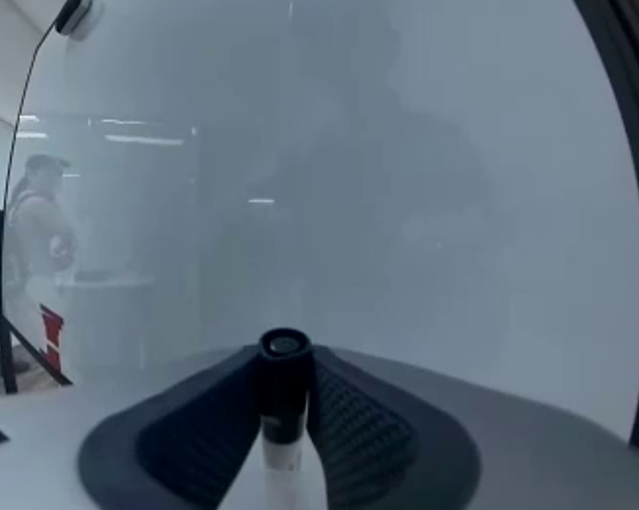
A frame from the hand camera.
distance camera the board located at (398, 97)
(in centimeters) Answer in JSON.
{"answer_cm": 14.7}
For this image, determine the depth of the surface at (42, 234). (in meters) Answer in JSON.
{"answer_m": 0.406}
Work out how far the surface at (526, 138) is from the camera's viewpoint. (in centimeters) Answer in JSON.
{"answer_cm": 12.3}
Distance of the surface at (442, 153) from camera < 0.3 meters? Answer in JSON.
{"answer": true}
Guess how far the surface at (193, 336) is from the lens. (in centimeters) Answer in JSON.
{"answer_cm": 22.2}
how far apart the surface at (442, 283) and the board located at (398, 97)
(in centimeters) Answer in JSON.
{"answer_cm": 10.2}
